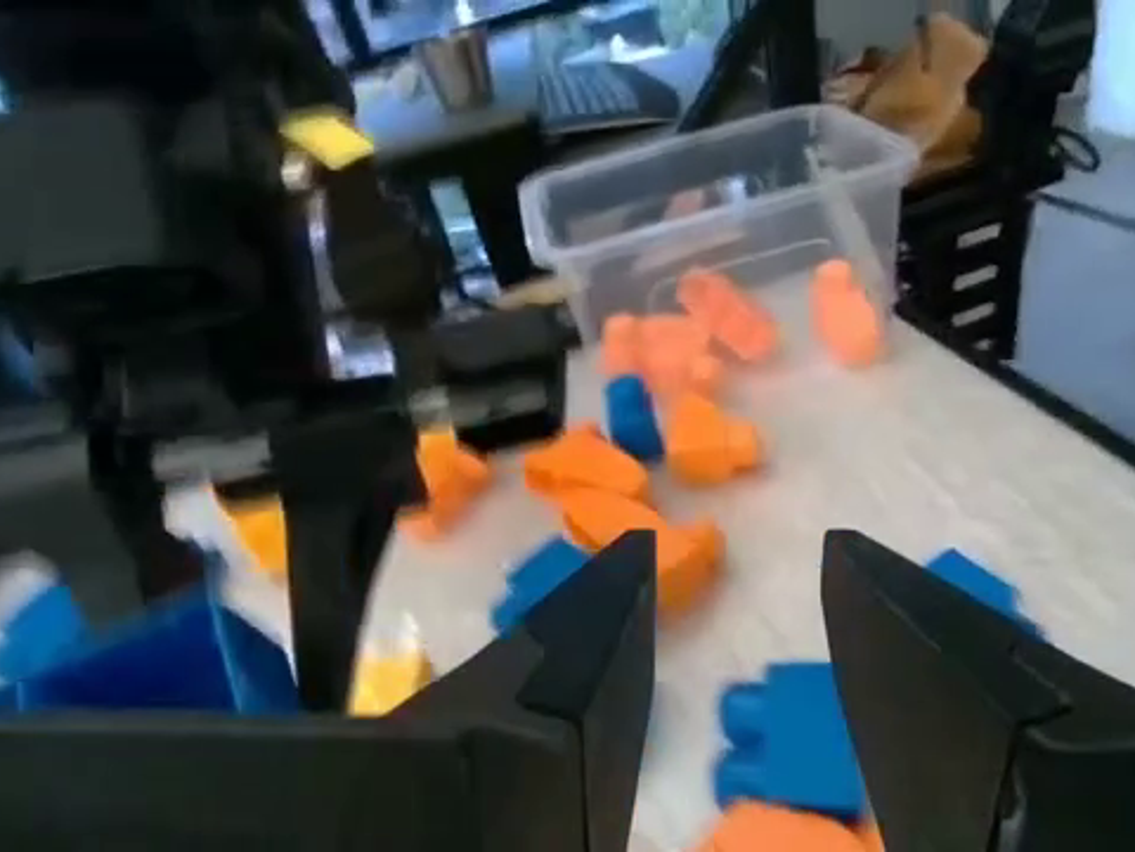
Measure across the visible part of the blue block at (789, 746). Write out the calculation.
Real span ≈ 5.8 cm
Opposite edges: (789, 663), (789, 805)
Span in pixels = 805 - 663 = 142 px
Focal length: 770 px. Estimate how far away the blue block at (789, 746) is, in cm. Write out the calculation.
Distance = focal length · real span / span in pixels = 770 · 5.8 / 142 = 31.5 cm
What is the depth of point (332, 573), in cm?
17.8
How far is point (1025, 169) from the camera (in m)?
0.74
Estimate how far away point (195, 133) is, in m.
0.15
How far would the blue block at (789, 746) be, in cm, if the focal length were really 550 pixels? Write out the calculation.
Distance = focal length · real span / span in pixels = 550 · 5.8 / 142 = 22.5 cm
